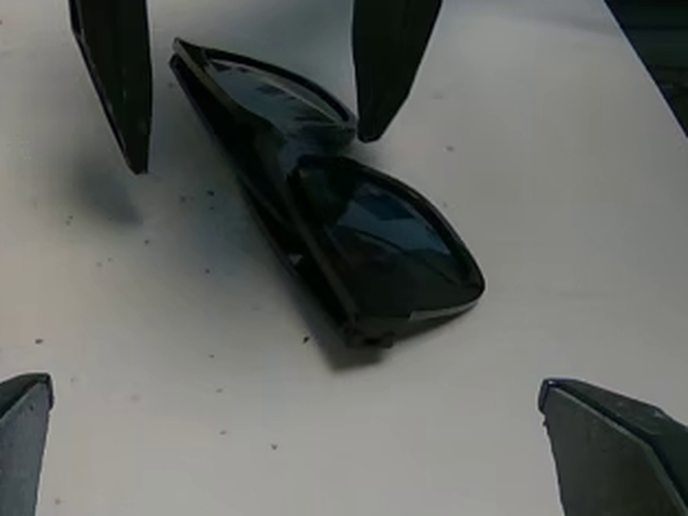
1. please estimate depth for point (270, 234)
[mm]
~239mm
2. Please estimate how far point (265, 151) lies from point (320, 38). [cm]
~10.6cm
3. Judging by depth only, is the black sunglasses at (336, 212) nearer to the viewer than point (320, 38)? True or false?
True
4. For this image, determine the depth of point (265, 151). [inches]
~9.7in
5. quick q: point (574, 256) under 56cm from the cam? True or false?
True
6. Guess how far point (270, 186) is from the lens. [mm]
~236mm
